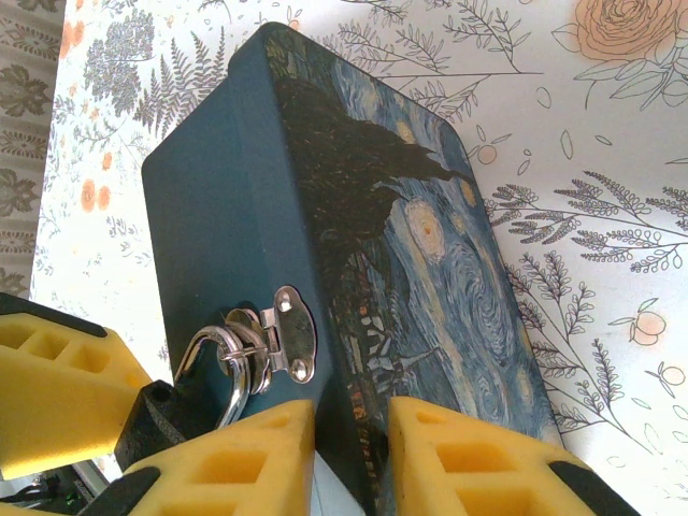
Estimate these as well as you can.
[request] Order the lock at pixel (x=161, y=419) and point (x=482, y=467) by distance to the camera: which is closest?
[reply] Point (x=482, y=467).
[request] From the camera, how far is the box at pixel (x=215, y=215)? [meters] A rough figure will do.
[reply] 0.12 m.
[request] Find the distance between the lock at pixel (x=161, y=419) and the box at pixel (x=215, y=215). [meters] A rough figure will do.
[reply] 0.06 m.
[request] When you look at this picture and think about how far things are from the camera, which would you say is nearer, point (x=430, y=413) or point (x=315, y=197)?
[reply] Point (x=430, y=413).
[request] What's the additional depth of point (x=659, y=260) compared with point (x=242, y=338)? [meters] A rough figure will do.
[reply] 0.05 m.
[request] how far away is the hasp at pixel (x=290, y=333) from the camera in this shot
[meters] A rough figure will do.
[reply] 0.10 m.
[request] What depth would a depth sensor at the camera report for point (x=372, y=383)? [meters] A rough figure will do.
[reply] 0.09 m.
